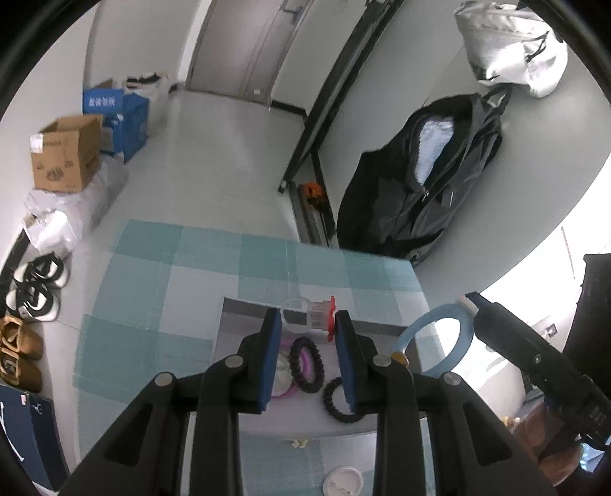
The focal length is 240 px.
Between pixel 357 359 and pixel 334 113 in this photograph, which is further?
pixel 334 113

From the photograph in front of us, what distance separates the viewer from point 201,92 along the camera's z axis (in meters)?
1.626

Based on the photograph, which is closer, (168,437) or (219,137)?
(168,437)

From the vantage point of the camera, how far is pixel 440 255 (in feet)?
1.471

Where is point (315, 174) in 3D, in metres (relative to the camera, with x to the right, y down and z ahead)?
(0.050, -0.488, 1.283)

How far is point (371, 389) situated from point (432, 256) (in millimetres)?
481

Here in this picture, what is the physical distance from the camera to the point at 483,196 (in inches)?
13.84

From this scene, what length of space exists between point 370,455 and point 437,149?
17.33 inches

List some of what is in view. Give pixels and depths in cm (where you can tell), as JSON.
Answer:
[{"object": "black beaded bracelet", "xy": [305, 364]}, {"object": "checked desk", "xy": [160, 290], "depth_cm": 19.4}, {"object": "grey tray", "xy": [244, 305], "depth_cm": 16.6}, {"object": "light blue bangle", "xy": [435, 340]}]

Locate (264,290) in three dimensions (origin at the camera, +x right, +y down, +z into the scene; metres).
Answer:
(-0.045, 0.033, 0.246)

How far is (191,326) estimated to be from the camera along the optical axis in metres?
0.189

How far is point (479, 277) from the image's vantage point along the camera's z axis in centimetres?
35.1

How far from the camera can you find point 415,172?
0.325m

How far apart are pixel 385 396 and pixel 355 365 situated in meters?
0.017

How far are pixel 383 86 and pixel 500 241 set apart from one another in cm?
81.3

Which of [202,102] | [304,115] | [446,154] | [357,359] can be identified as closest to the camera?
[357,359]

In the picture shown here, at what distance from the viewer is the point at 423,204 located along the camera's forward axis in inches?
14.83

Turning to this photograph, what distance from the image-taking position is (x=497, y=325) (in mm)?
74
